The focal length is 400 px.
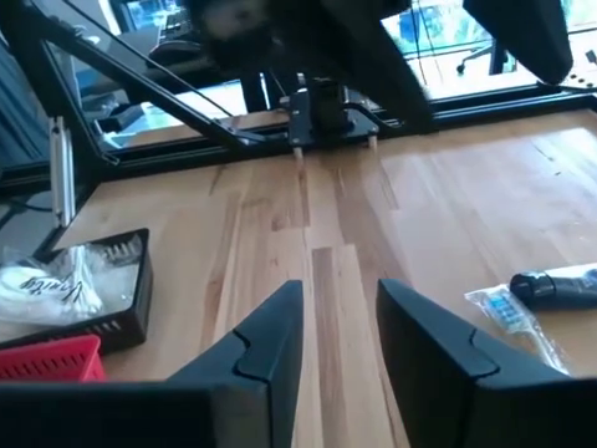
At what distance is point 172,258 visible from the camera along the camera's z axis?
0.433 meters

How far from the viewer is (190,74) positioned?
837mm

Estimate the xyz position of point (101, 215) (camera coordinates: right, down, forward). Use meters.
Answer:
(-0.256, -0.011, 0.527)

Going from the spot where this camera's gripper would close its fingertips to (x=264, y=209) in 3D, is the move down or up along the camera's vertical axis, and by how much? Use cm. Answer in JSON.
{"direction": "up", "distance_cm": 3.5}

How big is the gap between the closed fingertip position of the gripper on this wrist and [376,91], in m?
0.084

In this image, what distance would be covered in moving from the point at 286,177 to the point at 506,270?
11.34 inches

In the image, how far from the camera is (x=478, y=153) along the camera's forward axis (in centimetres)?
50.0

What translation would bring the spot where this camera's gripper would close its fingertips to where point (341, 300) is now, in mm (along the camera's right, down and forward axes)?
(24, 48, 238)

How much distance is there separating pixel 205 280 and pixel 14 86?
286.5cm

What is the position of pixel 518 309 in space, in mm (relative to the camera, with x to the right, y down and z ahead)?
(168, 65, 301)

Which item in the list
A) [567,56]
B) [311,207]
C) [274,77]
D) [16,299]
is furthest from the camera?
[274,77]

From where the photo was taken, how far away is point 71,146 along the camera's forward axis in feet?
1.816

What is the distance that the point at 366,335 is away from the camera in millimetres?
315

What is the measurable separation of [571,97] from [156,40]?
2.877ft

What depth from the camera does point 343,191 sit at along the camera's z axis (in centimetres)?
48.3

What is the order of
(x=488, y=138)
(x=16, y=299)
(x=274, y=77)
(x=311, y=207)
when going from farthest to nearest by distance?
(x=274, y=77)
(x=488, y=138)
(x=311, y=207)
(x=16, y=299)

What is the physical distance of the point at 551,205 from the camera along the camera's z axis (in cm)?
39.9

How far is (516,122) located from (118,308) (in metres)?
0.541

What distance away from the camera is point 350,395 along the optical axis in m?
0.278

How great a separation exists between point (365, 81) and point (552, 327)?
0.822 ft

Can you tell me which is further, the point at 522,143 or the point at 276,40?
the point at 522,143

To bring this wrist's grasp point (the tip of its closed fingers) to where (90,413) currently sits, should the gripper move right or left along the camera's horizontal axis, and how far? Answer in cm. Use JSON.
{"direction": "left", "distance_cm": 3.1}

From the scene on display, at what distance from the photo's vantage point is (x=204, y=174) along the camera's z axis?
570mm

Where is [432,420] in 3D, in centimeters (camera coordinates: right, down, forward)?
(2.4, 3.5, 7.0)

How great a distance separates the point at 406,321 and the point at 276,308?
2.7 centimetres

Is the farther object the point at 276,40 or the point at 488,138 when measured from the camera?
the point at 488,138
